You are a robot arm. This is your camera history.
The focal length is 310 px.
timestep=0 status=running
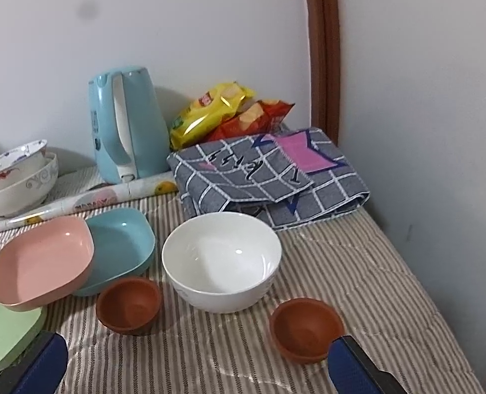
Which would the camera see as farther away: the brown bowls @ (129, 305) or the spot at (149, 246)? The spot at (149, 246)
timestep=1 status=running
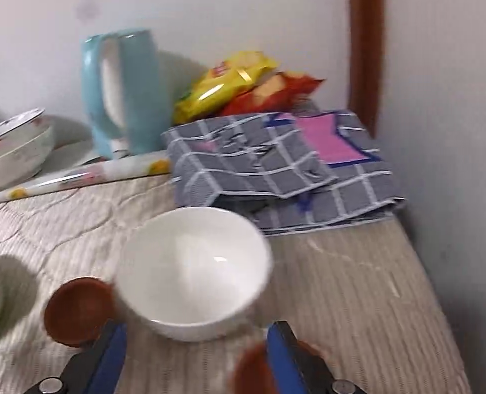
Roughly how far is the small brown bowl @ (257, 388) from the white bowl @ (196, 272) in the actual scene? Around 4.6 inches
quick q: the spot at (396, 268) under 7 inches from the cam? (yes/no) No
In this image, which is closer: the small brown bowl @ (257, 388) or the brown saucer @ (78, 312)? The small brown bowl
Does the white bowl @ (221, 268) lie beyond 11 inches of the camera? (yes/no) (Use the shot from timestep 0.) Yes
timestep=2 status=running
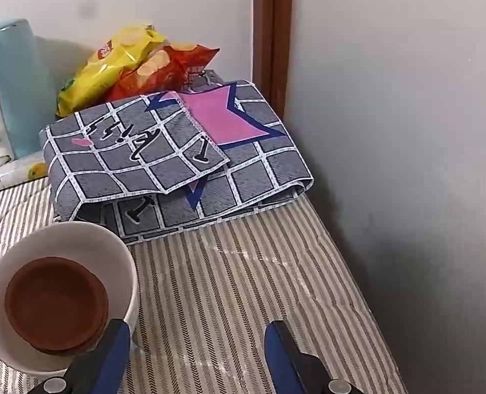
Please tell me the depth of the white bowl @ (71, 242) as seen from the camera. Around 8.4 inches
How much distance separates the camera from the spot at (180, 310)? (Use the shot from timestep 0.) Around 12.3 inches
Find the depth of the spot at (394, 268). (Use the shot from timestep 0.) Around 14.1 inches
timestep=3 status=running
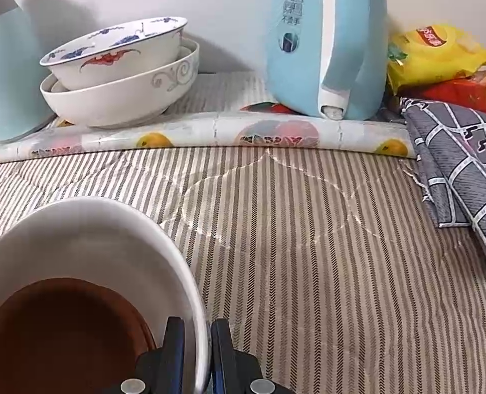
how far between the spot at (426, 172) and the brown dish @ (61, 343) Around 12.3 inches
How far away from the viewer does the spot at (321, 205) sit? Around 10.4 inches
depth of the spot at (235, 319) Around 7.7 inches
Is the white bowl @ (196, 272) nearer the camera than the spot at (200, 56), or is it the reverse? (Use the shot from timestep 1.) The white bowl @ (196, 272)
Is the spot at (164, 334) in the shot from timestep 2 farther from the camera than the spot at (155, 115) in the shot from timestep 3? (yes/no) No
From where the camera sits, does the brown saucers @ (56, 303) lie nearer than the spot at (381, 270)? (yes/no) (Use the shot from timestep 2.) Yes
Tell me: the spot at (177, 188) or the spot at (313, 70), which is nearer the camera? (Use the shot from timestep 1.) The spot at (177, 188)
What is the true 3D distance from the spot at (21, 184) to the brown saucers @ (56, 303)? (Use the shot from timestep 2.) Around 9.4 inches
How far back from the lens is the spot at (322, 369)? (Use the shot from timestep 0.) Around 9.9 inches
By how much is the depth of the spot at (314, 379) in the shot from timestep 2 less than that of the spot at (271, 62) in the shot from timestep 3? 10.6 inches
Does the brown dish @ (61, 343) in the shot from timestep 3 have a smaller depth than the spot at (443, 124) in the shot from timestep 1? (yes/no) Yes
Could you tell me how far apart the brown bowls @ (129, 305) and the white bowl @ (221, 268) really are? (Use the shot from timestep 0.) Around 4.4 inches
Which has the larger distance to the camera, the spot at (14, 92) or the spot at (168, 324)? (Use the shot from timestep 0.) The spot at (14, 92)
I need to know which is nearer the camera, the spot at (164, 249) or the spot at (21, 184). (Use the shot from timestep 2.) The spot at (164, 249)
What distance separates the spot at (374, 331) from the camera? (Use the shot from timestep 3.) Around 7.4 inches
